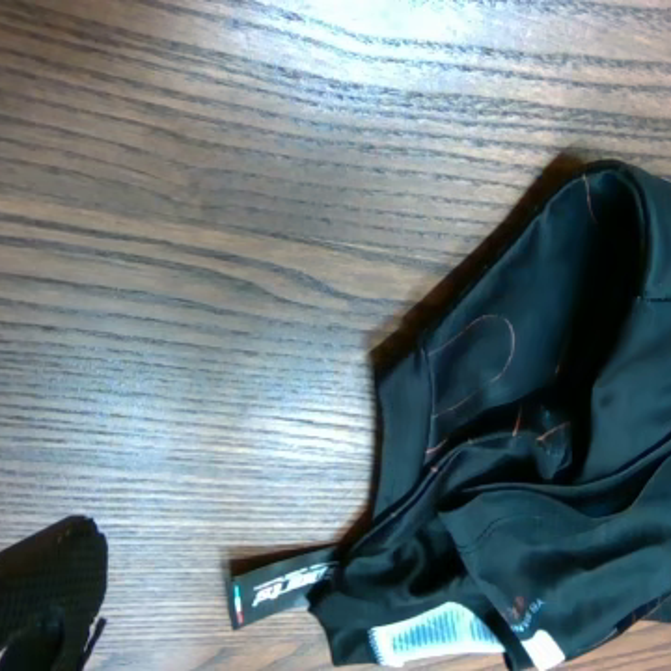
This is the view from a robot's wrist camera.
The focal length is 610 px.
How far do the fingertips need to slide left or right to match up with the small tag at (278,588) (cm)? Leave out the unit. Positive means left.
4.1

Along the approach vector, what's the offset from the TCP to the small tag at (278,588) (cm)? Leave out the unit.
8.3

